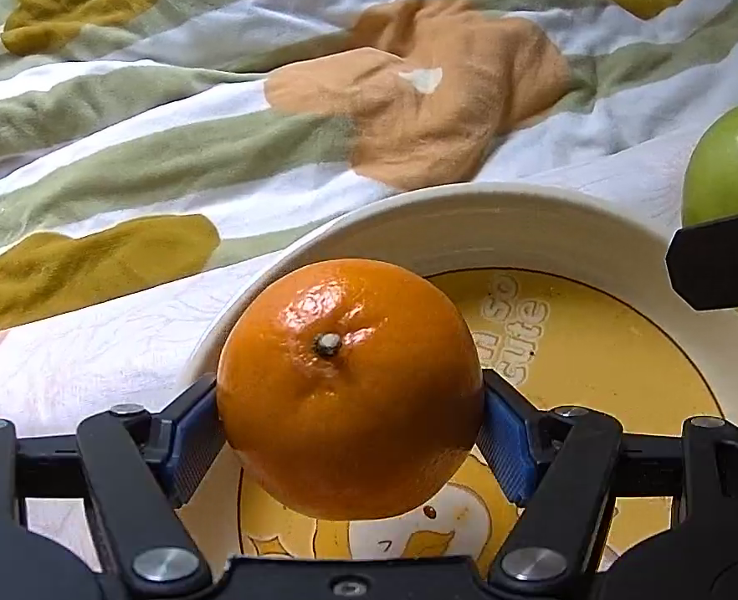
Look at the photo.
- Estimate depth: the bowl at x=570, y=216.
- 21.0 cm.
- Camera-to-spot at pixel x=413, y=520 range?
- Looks like 18.6 cm.
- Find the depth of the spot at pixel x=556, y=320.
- Somewhere near 21.5 cm.
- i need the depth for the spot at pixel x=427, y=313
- 12.7 cm or so.
